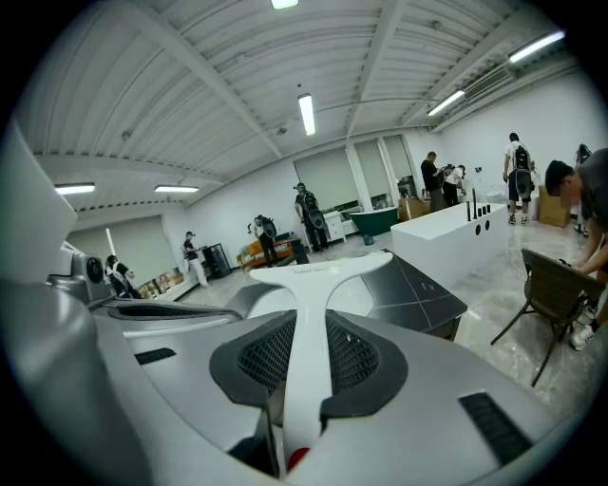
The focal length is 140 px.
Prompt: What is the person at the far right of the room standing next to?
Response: The person is next to a folding chair.

Prompt: Determine whether the spot seen at (305, 365) is positioned at a distance of less than 5 centimetres from the camera. Reply YES or NO.
Response: NO

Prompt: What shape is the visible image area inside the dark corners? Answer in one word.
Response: Round

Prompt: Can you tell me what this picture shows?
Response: It is a fisheye view over a grey and white device into a white-walled room where several people, some wearing backpacks, are standing or working among furniture and boxes.

